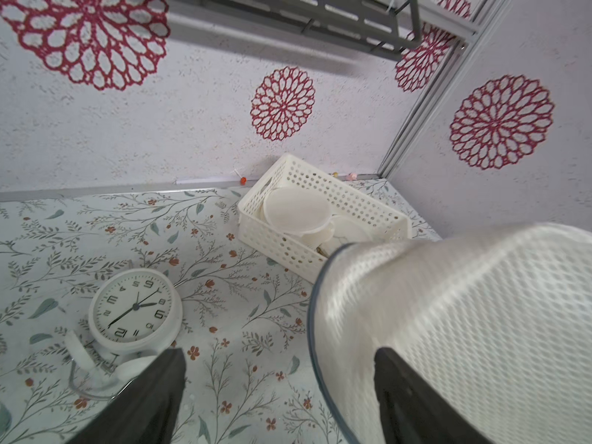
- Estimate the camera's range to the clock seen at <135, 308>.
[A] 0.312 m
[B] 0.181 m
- [A]
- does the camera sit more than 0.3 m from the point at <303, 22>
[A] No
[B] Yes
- [B]
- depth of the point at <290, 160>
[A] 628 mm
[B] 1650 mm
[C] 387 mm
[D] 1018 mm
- [A]
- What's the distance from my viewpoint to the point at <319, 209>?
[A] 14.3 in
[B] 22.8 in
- [B]
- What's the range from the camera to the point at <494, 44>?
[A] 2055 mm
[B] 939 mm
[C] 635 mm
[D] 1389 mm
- [C]
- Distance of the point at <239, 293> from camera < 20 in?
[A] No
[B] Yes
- [B]
